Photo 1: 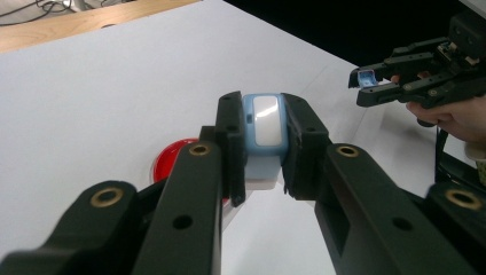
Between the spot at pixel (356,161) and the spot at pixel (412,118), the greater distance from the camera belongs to the spot at pixel (412,118).
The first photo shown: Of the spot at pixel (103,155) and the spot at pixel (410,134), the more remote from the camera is the spot at pixel (410,134).
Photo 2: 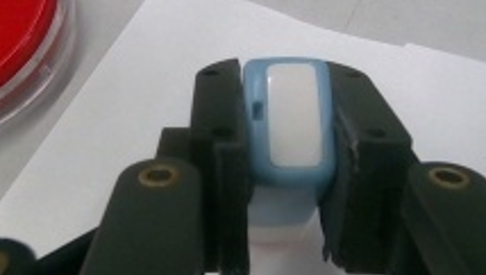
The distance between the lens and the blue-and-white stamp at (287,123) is 98 millimeters.
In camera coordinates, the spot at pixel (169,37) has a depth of 151 millimeters.
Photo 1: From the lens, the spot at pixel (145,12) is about 471 millimeters away.
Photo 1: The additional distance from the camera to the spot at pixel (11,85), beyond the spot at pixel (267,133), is 163 millimeters.
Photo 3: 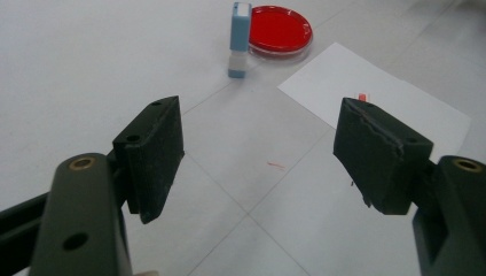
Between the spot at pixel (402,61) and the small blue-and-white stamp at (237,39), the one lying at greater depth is the spot at pixel (402,61).
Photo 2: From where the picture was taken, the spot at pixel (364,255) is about 90 millimeters away.
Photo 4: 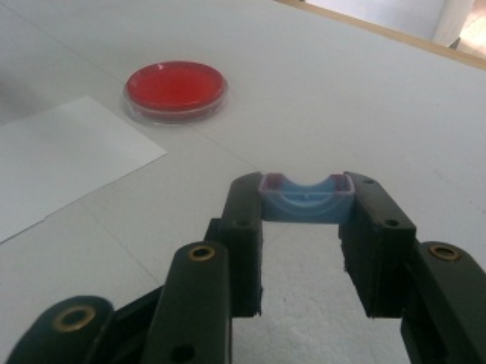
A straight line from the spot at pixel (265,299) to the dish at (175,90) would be 180 millimeters long.
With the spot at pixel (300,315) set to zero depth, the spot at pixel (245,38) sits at 233 millimeters.
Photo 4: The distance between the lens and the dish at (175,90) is 263 millimeters.
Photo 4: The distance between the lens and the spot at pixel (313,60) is 341 millimeters.
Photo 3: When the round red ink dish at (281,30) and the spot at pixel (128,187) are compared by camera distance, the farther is the round red ink dish at (281,30).
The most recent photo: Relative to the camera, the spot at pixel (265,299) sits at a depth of 151 millimeters.
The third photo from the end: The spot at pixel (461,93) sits 136 millimeters from the camera.
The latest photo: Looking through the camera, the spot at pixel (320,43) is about 375 millimeters away.
